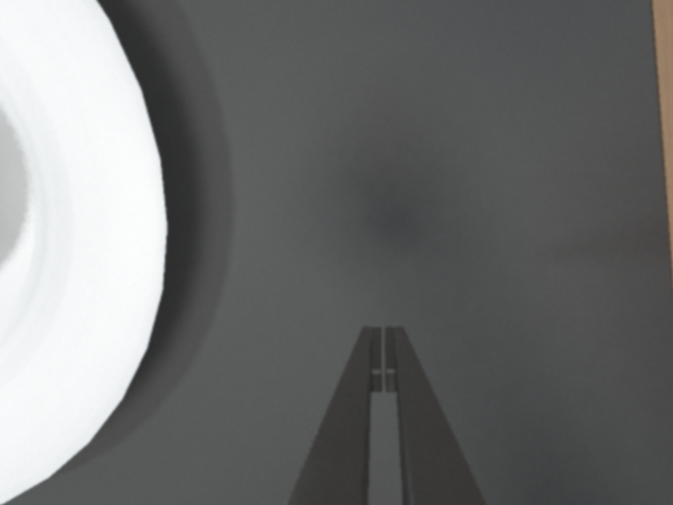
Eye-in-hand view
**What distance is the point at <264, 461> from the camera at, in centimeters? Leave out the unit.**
19.7

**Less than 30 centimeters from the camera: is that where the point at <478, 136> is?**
Yes

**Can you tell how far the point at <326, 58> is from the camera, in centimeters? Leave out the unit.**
16.1

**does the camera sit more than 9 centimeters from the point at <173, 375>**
Yes

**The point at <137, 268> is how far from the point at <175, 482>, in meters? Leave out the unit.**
0.091

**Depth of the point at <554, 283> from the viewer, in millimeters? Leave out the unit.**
170

